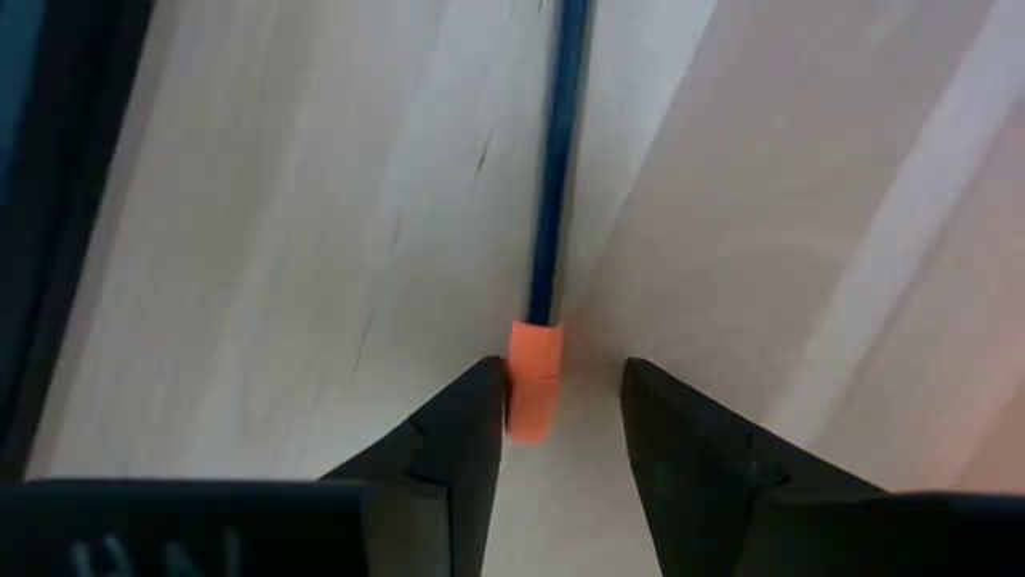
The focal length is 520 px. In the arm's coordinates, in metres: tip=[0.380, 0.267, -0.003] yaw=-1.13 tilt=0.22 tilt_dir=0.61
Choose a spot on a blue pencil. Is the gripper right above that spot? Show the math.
Blue pencil: pixel (546, 274)
Going straight down, the gripper lands at: (565, 384)
Gap right in the picture ≈ -0.003 m
Gap up in the picture ≈ 0.024 m
Picture right, in the arm's axes = (cos(yaw), sin(yaw)) = (cos(-1.13), sin(-1.13)) = (0.427, -0.904)
Picture up, in the arm's axes = (-sin(yaw), cos(yaw)) = (0.904, 0.427)
Move = gap right × picture right + gap up × picture up = -0.003 × (0.427, -0.904) + 0.024 × (0.904, 0.427) = (0.020, 0.013) m
Target = tip + move = (0.380, 0.267) + (0.020, 0.013) = (0.400, 0.280) m
Distance to move = √(0.020² + 0.013²) = 0.024 m
Lined up (within 0.02 m)? 0.024 ≥ 0.02, so no
